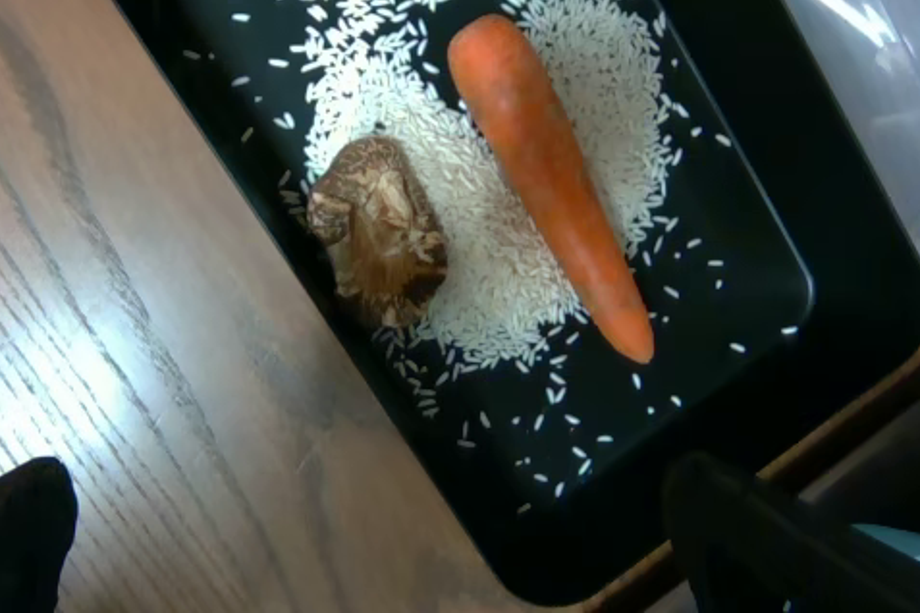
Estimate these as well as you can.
Q: Which way and how far, horizontally and vertically, to line the fingers up with the smooth tapered orange carrot located at <502, 76>?
A) right by 0.044 meters, up by 0.037 meters B) left by 0.044 meters, up by 0.037 meters C) right by 0.044 meters, down by 0.037 meters D) left by 0.044 meters, down by 0.037 meters
A: A
Q: How far must I translate sideways so my jaws align with the shallow black tray located at <822, 274>?
A) left by 0.184 meters B) right by 0.184 meters
A: B
Q: In gripper-forward terms, how far away is the shallow black tray located at <822, 274> from the tips?
A) 0.025 meters B) 0.155 meters C) 0.046 meters D) 0.084 meters
A: B
Q: What's the remaining forward stroke to the smooth tapered orange carrot located at <502, 76>?
A) 0.372 meters B) 0.145 meters C) 0.232 meters D) 0.091 meters
A: B
